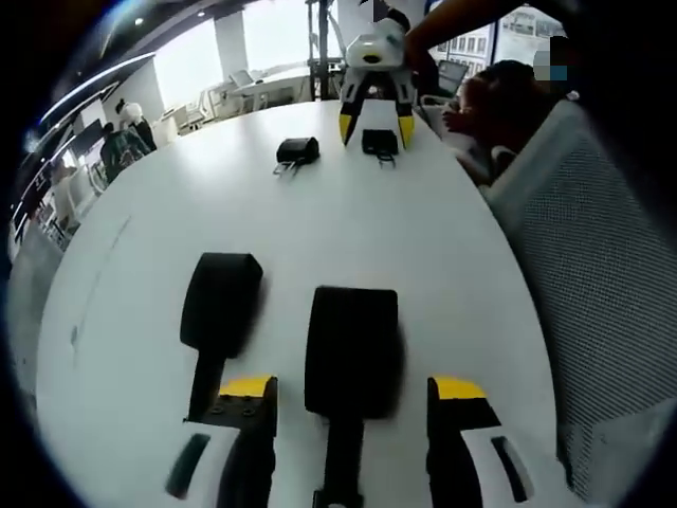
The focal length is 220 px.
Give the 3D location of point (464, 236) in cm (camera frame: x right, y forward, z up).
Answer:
(10.8, 18.7, 3.2)

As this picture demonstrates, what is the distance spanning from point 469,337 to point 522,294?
7.3cm

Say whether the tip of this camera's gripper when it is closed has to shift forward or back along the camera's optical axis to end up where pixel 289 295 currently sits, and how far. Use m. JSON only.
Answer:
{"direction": "forward", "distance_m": 0.042}

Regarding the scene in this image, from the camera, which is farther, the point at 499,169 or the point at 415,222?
the point at 499,169

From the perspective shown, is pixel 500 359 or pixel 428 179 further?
pixel 428 179

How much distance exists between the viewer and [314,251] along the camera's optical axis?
17.9 centimetres

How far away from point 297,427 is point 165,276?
0.610 feet

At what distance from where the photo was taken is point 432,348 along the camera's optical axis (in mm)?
133

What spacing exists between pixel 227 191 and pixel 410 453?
31.4cm

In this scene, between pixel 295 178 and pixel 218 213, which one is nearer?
pixel 218 213

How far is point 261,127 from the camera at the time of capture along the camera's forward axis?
377 millimetres

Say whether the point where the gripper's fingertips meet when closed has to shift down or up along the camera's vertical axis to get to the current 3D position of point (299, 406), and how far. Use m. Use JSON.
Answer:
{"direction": "down", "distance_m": 0.023}

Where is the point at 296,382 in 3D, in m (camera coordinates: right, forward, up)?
(-0.032, 0.123, -0.069)

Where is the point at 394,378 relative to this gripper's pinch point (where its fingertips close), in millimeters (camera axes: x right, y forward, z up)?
(24, 8, -7)

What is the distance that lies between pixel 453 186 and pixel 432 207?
59mm

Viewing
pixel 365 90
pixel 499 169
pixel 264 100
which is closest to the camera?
pixel 365 90

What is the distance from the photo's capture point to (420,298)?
0.504 ft

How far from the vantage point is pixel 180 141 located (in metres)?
0.447

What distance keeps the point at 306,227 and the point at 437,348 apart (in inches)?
5.74

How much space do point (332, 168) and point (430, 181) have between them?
11.7cm

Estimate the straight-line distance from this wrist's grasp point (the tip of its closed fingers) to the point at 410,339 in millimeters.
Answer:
45

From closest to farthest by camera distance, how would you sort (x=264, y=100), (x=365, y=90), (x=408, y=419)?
(x=408, y=419) → (x=365, y=90) → (x=264, y=100)

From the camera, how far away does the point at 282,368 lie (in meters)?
0.128

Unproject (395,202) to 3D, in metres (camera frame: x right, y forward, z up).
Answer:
(0.046, 0.212, 0.067)

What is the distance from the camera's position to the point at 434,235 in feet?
0.614

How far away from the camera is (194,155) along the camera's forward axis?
34.1cm

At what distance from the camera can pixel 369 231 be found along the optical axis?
0.625 feet
